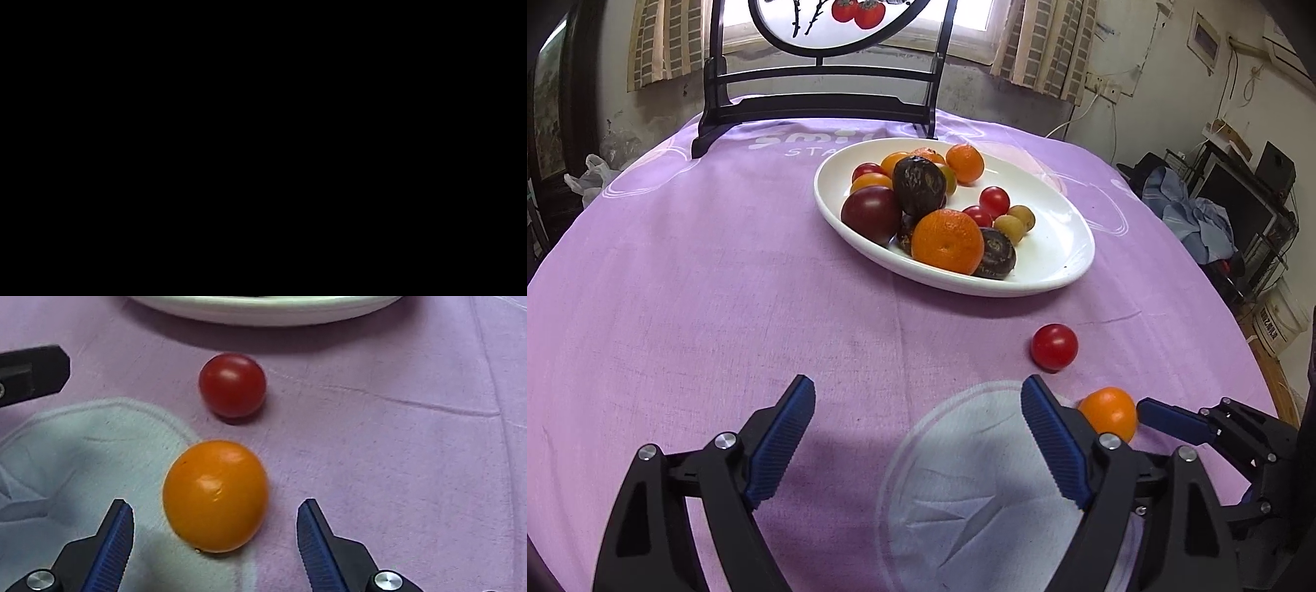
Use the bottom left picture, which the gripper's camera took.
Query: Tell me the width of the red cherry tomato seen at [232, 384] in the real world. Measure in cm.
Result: About 3.0 cm across.
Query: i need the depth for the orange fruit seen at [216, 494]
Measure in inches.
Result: I'd say 4.7 in.
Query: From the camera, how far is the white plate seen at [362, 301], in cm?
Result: Depth: 17.3 cm.
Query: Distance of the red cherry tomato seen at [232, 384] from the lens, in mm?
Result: About 159 mm from the camera.
